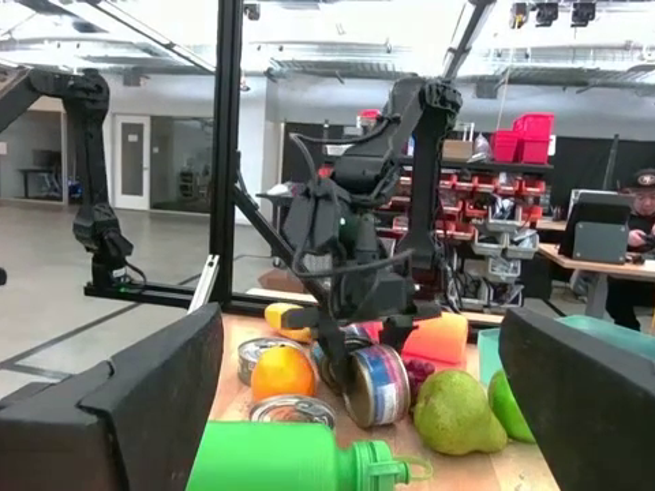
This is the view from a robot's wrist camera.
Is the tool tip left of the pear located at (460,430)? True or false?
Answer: true
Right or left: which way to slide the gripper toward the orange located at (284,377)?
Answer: Pretty sure it's left.
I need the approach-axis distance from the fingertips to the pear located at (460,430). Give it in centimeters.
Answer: Something like 22.7 cm.
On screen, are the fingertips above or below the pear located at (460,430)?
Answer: The fingertips appear above the pear located at (460,430) in the photo.
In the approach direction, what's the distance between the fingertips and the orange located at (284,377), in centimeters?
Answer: It's 29.3 cm.
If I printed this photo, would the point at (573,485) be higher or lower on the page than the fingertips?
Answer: In the photo, the point at (573,485) appears lower than the fingertips.
